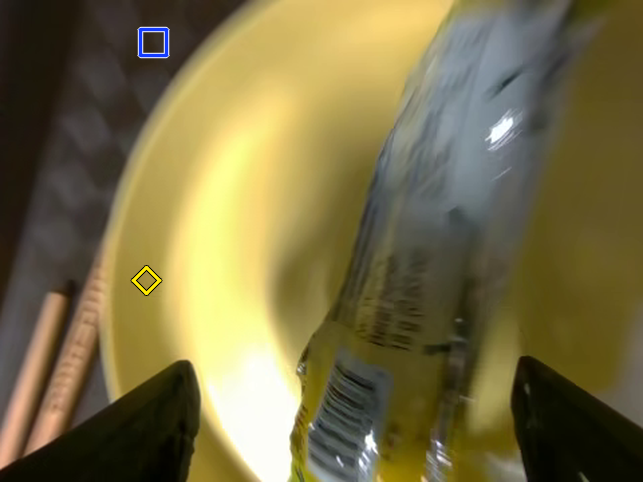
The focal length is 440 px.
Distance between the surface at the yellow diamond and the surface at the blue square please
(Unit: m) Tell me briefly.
I get 0.069 meters.
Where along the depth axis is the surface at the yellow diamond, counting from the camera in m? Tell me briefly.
It's about 0.121 meters away.
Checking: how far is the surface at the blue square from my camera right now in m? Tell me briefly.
Around 0.129 meters.
